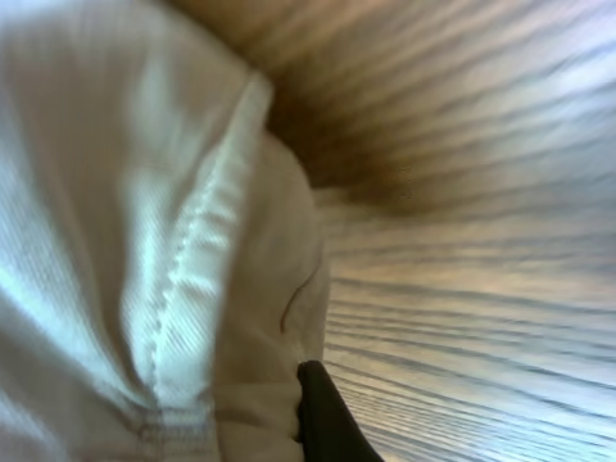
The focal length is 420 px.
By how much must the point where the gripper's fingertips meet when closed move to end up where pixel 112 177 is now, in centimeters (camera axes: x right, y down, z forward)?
(-5.3, -5.0, 2.3)

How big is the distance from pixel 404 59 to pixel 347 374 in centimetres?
12.7

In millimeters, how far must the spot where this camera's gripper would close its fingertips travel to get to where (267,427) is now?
33

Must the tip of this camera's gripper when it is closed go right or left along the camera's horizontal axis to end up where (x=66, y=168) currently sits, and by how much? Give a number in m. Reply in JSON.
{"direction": "left", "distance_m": 0.067}

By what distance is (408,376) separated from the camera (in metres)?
0.16

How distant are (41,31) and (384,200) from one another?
0.432 ft

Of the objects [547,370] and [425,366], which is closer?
[547,370]

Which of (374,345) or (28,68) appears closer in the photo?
(28,68)

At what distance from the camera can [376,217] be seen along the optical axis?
0.521 ft

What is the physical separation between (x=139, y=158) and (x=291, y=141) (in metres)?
0.07

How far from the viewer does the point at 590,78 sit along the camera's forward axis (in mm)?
112

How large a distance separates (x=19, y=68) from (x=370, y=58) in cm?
11.7

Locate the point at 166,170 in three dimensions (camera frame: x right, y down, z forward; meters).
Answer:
(-0.040, -0.017, 0.117)

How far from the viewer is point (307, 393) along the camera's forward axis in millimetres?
74

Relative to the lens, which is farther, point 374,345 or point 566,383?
point 374,345

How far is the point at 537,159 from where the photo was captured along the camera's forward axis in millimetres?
123

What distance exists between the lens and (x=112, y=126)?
0.13m

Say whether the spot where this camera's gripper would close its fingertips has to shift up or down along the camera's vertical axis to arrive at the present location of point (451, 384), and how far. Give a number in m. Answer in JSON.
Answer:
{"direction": "down", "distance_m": 0.021}

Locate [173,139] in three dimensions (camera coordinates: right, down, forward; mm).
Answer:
(-40, -27, 122)

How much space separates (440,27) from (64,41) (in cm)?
12.4

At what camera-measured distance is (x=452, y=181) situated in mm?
139

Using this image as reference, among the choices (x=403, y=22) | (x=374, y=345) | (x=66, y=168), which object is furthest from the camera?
(x=374, y=345)

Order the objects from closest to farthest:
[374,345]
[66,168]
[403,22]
1. [66,168]
2. [403,22]
3. [374,345]

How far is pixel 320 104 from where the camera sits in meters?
0.17

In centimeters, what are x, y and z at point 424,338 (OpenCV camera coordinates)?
(4.3, 4.0, 15.5)

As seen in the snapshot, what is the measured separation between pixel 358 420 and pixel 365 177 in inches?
4.12

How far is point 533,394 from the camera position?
0.442 ft
